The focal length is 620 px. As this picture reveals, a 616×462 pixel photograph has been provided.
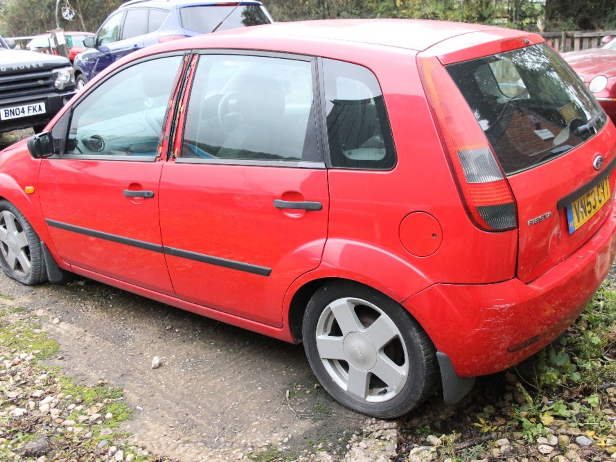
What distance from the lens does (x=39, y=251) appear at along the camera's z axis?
14.3 feet

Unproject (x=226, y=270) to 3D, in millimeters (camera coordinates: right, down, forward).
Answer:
(-409, 200, 3132)

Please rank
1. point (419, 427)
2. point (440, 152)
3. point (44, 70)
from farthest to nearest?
point (44, 70)
point (419, 427)
point (440, 152)

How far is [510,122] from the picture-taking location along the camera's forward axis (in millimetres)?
2557

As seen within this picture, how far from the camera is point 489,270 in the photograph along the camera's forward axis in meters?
2.38

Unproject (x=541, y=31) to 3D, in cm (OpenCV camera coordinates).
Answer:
(563, -482, 1504)

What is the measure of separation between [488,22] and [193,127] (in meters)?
14.1

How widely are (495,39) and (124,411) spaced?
8.16ft

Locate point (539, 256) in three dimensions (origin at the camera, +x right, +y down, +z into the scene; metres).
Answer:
(0.93, 0.10, 2.50)

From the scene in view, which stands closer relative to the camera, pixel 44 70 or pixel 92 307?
pixel 92 307

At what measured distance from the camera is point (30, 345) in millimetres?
3702

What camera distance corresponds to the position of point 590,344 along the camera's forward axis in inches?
122

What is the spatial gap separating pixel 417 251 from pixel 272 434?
1.10m

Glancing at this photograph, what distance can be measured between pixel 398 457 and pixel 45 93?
7835 millimetres

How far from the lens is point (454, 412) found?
2910 millimetres

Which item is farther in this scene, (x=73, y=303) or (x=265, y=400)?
(x=73, y=303)

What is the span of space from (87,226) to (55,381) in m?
0.95

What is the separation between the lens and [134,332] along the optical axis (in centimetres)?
384

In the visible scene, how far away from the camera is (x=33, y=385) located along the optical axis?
3297mm

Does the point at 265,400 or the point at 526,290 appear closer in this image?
the point at 526,290

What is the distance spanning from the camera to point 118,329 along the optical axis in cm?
390

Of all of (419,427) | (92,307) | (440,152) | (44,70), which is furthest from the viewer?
(44,70)

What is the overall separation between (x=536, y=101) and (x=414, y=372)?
131cm
